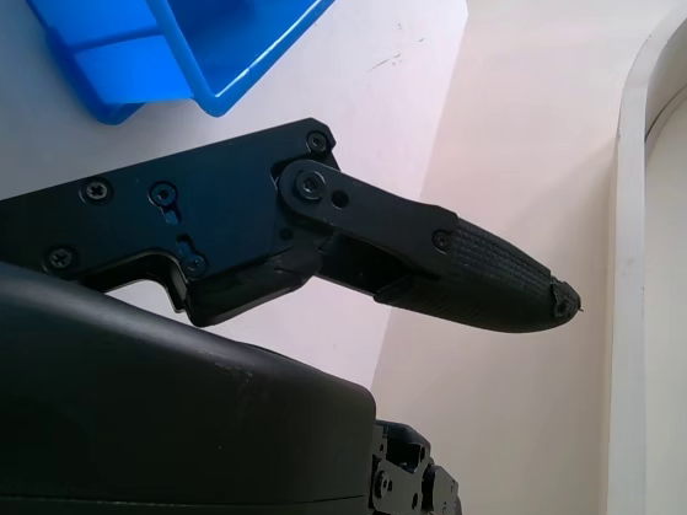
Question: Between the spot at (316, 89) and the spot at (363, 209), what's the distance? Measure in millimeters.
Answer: About 329 millimeters, straight-line.

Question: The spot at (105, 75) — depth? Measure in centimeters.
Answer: Maybe 21.6 centimeters.

